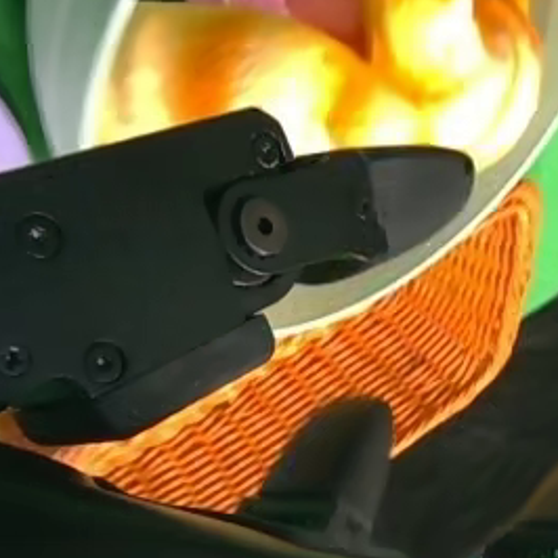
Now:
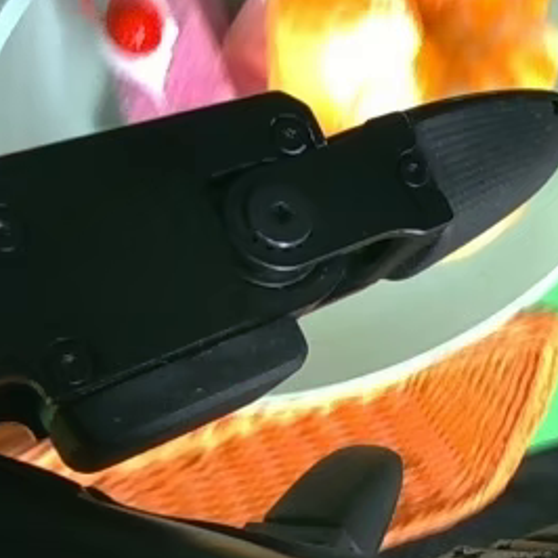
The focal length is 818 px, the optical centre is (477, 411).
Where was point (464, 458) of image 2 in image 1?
[466, 339]
